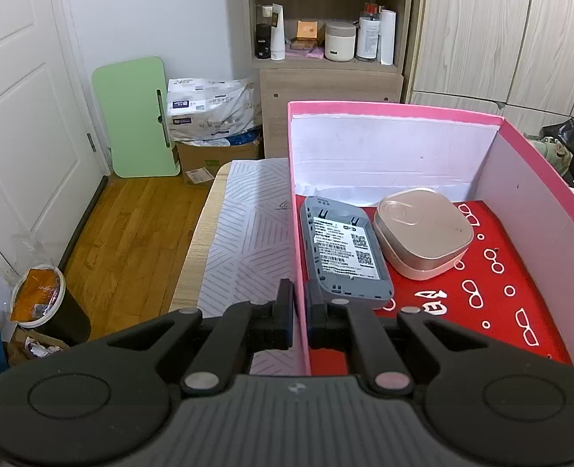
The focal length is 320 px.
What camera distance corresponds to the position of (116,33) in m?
1.101

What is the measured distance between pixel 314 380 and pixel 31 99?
1.451m

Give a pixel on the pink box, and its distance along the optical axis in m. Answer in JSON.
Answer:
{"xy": [393, 109], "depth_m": 0.254}

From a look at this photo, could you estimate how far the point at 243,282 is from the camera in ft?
0.852

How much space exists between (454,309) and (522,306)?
2.60 inches

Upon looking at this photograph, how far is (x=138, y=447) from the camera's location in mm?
43

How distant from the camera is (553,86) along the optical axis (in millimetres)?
832

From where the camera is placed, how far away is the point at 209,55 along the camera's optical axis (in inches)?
48.14

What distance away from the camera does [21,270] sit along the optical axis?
933 mm

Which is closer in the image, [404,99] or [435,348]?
[435,348]

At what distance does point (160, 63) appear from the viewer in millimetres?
1213

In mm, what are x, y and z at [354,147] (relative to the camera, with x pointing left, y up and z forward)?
(-61, 76, 279)

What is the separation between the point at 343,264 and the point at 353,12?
118.0cm

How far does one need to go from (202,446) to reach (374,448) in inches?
1.13

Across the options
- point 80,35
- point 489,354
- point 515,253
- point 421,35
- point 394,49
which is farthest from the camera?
point 80,35

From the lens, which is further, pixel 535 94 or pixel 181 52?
pixel 181 52

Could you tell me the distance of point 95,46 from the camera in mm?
1129

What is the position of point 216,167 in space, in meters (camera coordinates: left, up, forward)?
(0.310, 0.291, 1.390)

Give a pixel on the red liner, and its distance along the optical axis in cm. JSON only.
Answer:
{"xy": [493, 290], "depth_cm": 22.7}
